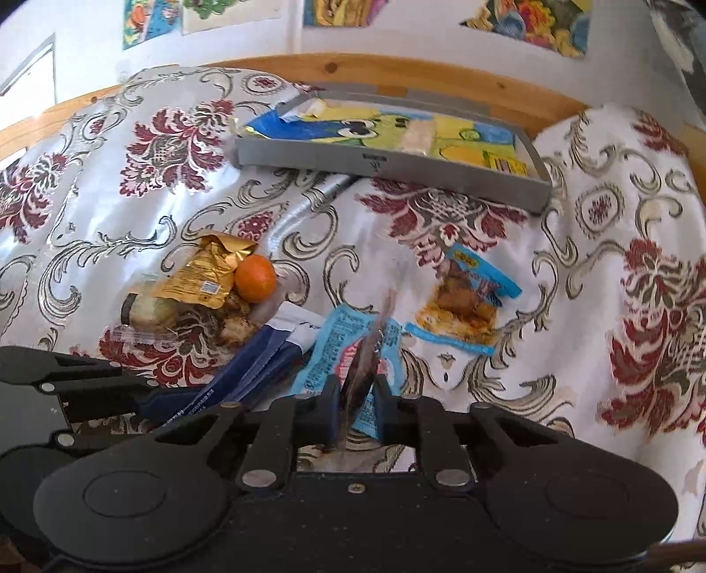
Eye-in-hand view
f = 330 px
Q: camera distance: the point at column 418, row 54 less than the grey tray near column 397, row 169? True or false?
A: false
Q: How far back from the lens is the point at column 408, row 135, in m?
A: about 0.348m
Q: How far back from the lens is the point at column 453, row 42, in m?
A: about 0.432m
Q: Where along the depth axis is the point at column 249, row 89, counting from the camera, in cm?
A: about 40.0cm
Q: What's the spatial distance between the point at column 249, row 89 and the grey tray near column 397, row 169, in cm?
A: about 28.9cm
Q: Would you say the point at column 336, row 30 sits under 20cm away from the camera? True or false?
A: false
